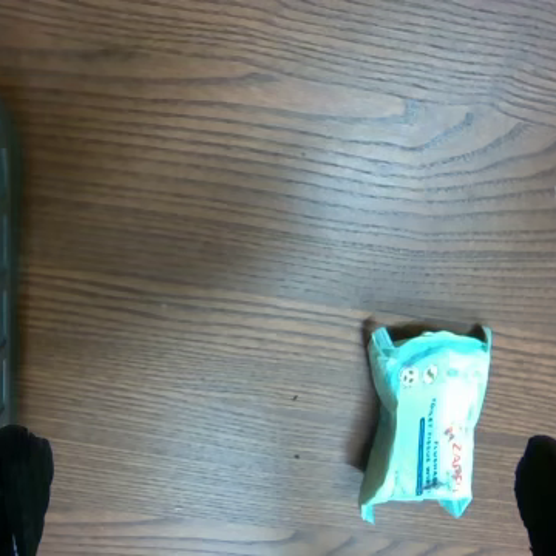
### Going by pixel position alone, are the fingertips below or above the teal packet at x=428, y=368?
below

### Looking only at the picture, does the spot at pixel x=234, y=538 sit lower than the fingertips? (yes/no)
yes

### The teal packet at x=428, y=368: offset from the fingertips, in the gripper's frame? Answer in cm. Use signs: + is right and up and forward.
[8.6, -9.9, 16.3]

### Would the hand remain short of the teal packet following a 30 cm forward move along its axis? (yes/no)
no

